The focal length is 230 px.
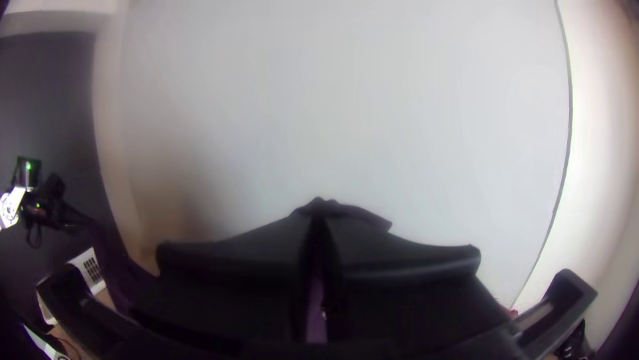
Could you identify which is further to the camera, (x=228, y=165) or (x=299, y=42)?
(x=228, y=165)

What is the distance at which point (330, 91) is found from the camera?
475 mm

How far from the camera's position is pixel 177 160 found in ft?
1.759

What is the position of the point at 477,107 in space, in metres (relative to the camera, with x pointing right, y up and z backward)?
(0.379, 0.109, -0.448)

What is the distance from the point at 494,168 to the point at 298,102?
52.0 cm

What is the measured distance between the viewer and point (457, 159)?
18.43 inches

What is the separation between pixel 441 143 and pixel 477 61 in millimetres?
234

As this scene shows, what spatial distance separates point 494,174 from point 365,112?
384 mm

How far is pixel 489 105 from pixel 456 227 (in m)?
0.320

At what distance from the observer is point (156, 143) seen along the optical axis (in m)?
0.538

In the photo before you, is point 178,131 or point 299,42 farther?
point 178,131

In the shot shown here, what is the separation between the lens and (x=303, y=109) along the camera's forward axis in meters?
0.486

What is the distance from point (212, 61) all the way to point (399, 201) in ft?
1.847

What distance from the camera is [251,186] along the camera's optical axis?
1.720ft

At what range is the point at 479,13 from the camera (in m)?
0.405

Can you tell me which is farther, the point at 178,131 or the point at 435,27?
the point at 178,131

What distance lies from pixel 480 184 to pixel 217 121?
67.3cm

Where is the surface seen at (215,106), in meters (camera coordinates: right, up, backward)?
(-0.252, 0.112, -0.505)

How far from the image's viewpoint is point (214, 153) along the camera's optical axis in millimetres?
521

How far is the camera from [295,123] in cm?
49.2

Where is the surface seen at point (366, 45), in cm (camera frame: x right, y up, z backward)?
(10.0, 23.4, -45.2)
